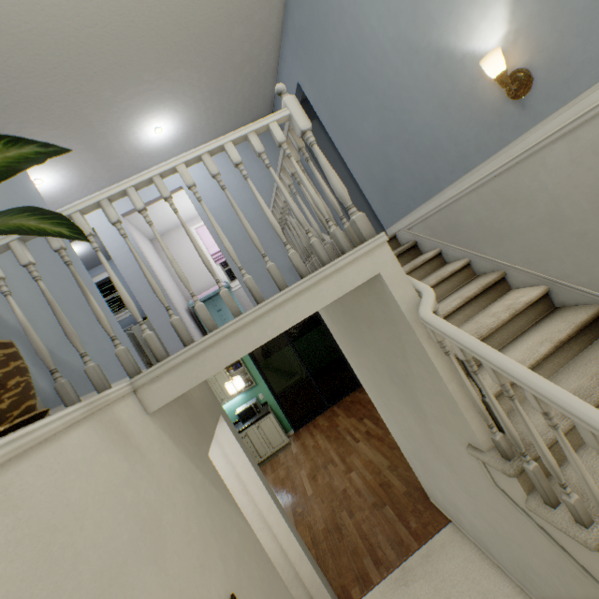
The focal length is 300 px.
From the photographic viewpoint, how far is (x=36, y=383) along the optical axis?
1.45 m

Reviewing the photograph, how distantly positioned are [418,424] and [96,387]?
81.9 inches

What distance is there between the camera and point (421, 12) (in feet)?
6.23

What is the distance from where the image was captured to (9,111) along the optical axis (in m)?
2.51

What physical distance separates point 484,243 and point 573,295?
677 mm

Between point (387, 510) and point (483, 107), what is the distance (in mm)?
3918

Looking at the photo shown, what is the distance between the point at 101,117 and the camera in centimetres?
302

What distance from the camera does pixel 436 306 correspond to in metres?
1.58

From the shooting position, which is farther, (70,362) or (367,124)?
(367,124)

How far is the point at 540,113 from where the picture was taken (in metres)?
1.63

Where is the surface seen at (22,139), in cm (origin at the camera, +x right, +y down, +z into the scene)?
(-72, -42, 78)

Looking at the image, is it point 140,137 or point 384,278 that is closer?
point 384,278

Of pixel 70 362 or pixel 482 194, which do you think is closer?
pixel 70 362

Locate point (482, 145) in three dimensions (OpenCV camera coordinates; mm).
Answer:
(1222, -1028, 2000)

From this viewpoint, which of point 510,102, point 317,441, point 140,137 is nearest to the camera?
point 510,102

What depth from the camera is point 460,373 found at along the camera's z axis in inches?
56.3

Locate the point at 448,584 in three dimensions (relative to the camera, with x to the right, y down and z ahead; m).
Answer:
(1.20, 2.29, 2.41)

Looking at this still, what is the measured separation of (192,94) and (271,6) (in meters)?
1.18

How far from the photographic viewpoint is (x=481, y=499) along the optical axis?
1.93 m

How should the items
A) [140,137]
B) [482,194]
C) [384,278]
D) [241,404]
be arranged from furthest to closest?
[241,404] > [140,137] > [482,194] > [384,278]

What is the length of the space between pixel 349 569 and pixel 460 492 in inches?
64.3

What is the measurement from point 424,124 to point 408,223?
97 centimetres

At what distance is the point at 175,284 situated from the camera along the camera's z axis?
603 cm
